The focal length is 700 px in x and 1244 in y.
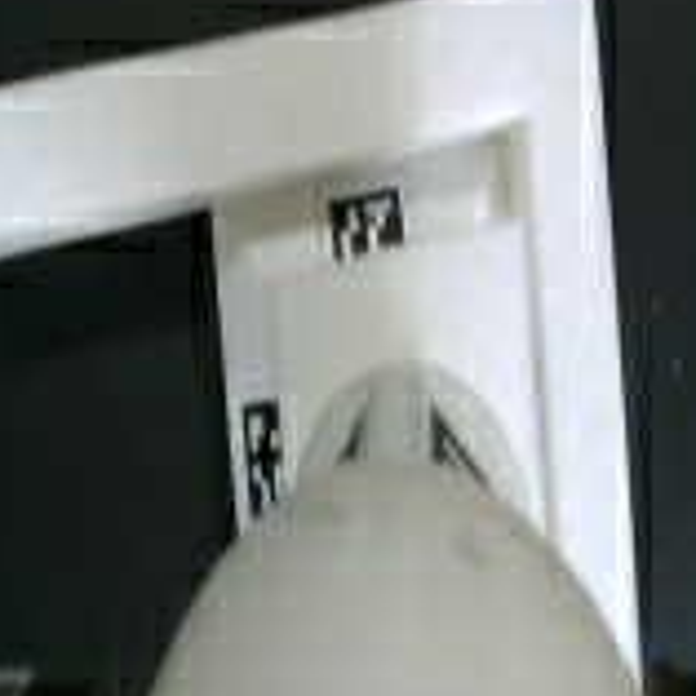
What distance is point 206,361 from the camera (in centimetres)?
20.8

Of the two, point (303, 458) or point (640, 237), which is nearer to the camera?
point (303, 458)

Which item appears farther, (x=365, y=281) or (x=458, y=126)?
(x=458, y=126)

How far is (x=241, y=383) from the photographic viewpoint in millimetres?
197

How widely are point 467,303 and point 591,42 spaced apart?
0.067m

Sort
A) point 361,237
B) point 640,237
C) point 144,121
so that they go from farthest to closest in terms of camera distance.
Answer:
point 640,237 → point 361,237 → point 144,121

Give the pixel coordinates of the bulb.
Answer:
(392, 640)

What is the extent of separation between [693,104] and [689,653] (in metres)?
0.098

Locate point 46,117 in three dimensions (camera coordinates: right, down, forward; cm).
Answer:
(-7.4, -3.2, 17.3)

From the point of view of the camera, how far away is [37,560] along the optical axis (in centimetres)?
20.5

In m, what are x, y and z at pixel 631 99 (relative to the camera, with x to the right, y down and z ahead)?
(0.088, -0.043, 0.219)

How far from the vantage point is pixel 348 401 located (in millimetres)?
146

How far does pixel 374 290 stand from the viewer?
0.488 feet

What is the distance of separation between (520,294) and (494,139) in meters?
0.052

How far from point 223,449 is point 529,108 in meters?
0.103

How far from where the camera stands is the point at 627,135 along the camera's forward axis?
0.719 feet

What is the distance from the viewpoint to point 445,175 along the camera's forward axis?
19.9 centimetres

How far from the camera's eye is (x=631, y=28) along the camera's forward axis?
0.716 feet
